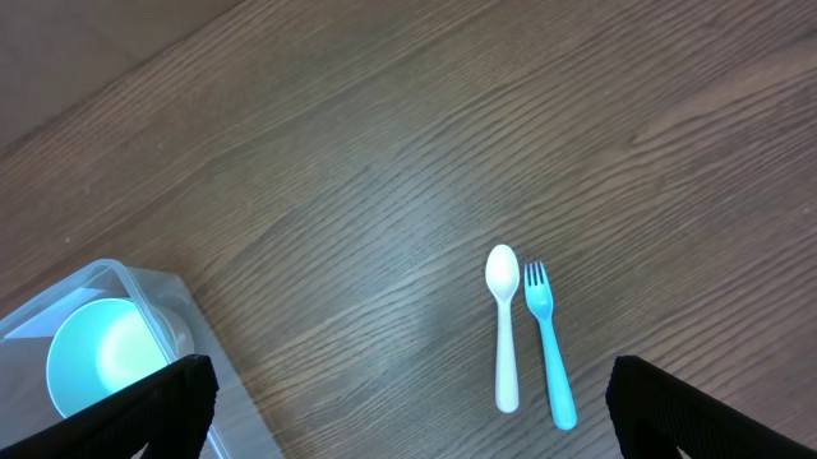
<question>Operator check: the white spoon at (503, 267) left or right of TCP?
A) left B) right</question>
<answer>B</answer>
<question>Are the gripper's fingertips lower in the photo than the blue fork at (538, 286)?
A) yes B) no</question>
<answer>A</answer>
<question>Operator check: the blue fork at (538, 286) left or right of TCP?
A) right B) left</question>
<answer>A</answer>
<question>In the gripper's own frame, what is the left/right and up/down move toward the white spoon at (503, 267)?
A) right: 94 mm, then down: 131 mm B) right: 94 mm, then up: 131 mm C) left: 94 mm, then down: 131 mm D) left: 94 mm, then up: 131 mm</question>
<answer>A</answer>
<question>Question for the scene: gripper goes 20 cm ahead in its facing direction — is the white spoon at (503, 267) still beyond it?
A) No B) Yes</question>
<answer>B</answer>
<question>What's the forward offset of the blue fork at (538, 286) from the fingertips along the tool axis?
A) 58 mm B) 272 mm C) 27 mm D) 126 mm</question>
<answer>B</answer>
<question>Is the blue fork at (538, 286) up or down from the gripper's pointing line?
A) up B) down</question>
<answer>B</answer>
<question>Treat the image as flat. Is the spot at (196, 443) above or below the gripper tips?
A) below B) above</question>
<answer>A</answer>
